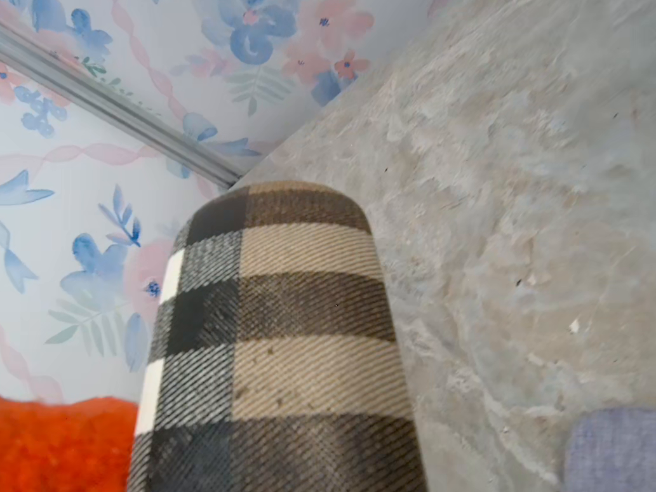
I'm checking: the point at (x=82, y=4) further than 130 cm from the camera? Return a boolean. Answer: false
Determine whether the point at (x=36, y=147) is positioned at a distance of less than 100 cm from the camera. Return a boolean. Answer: true
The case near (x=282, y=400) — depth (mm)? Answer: 79 mm
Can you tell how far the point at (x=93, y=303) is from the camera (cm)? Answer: 60.0 cm
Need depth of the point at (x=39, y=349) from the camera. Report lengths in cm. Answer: 53.1 cm
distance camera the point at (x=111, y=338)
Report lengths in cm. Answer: 60.1 cm
